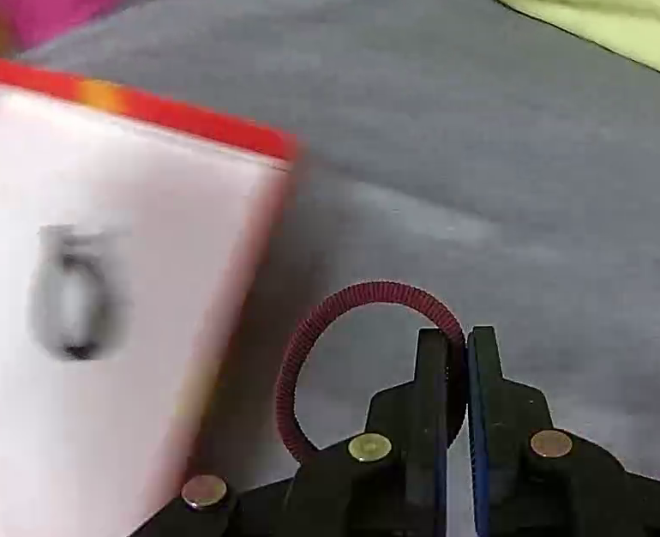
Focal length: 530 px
Input: the depth at the spot at (39, 141)?
A: 0.277 m B: 0.174 m
Output: A: 0.277 m
Input: How far into the scene is the spot at (277, 359), counting from the camera?
A: 0.233 m B: 0.153 m
Output: A: 0.233 m
Input: How far back from the lens is the spot at (483, 43)?
A: 0.704 m B: 1.462 m C: 0.339 m
Output: C: 0.339 m
Input: Out of the spot at (130, 440) and the spot at (123, 172), which one is the farther away?
A: the spot at (130, 440) B: the spot at (123, 172)
Output: B: the spot at (123, 172)
Input: At what distance from the camera does the spot at (269, 331) appear?
A: 0.114 m B: 0.238 m C: 0.499 m
Output: B: 0.238 m
